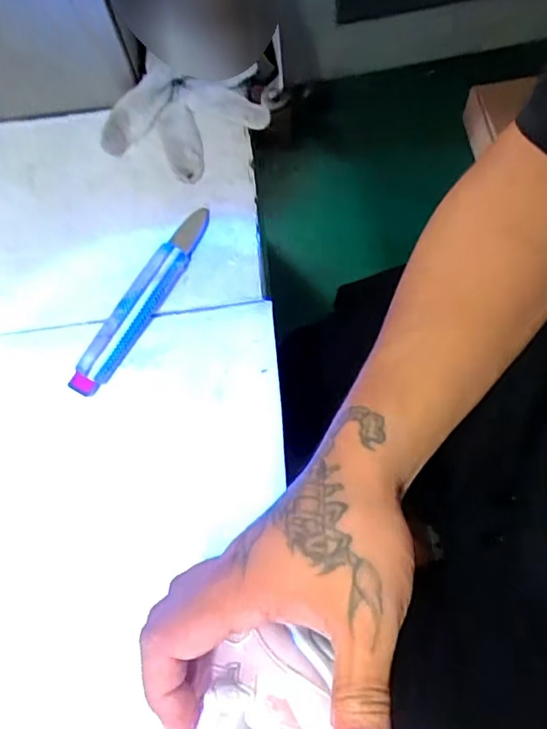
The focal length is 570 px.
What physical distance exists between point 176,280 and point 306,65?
3.119 feet

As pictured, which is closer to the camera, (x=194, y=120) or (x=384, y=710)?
(x=384, y=710)

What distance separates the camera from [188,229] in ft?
1.447

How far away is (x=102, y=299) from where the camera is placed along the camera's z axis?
43.7 cm

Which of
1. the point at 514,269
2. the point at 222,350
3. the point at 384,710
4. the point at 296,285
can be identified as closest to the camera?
the point at 384,710

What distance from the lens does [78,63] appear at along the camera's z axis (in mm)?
435

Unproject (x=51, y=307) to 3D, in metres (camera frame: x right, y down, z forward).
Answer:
(-0.168, -0.044, 0.435)

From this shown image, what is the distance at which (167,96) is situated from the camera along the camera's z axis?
445 millimetres

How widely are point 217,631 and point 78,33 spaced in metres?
0.412

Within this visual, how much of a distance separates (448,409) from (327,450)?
67 millimetres

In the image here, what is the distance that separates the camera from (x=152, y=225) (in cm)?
45.4

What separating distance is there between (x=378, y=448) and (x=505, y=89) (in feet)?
3.800

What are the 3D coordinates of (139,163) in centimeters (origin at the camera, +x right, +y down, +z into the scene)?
(-10.8, -16.2, 46.0)

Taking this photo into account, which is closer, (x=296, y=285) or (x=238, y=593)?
(x=238, y=593)

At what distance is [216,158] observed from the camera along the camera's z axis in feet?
1.502

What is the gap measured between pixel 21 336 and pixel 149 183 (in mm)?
155

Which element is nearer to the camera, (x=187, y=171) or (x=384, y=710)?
(x=384, y=710)

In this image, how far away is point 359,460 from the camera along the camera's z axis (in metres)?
0.270

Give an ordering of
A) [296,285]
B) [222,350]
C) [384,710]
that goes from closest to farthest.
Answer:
1. [384,710]
2. [222,350]
3. [296,285]

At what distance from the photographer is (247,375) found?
0.414 metres

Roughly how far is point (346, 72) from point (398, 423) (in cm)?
114.9

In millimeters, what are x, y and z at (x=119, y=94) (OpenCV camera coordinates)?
(-123, -215, 456)

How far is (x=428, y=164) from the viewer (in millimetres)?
1286
